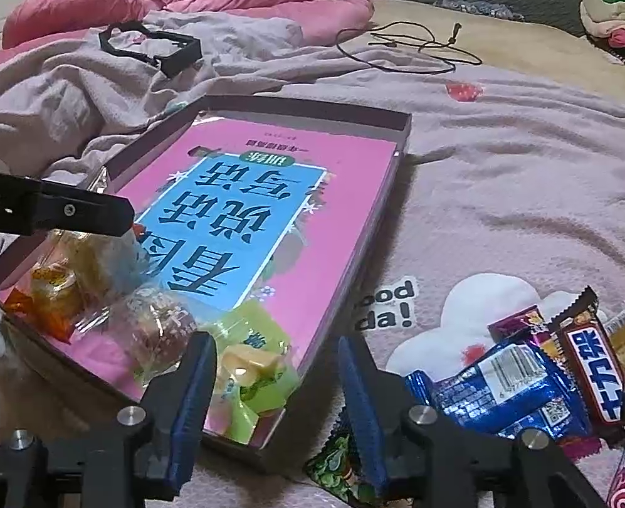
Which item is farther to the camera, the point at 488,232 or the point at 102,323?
the point at 488,232

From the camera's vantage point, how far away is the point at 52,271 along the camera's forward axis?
0.631 feet

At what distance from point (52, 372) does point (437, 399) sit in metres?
0.205

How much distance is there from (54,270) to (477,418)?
238 millimetres

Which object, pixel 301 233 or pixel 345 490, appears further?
pixel 301 233

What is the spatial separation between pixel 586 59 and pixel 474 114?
0.858m

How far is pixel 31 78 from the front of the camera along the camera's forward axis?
345 millimetres

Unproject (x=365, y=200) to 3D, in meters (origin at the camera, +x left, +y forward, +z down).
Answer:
(-0.038, 0.275, -0.038)

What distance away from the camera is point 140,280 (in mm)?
205

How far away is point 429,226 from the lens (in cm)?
25.4

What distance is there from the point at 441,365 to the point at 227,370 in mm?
107

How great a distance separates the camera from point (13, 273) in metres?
0.213

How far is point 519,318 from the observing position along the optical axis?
0.182m

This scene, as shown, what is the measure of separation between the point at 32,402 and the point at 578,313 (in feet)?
1.012

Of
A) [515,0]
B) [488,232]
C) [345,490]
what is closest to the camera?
[345,490]

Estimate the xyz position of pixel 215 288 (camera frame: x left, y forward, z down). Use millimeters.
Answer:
(56, 219, 20)

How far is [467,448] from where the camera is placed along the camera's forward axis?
0.216ft

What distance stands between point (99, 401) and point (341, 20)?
90.8 centimetres

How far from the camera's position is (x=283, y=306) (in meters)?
0.208

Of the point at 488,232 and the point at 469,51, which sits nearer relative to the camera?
the point at 488,232

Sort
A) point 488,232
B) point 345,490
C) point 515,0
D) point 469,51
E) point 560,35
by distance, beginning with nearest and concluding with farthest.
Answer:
point 345,490 < point 488,232 < point 469,51 < point 560,35 < point 515,0

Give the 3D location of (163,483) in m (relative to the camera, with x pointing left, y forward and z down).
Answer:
(0.027, 0.060, 0.044)

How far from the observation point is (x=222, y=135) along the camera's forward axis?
359mm
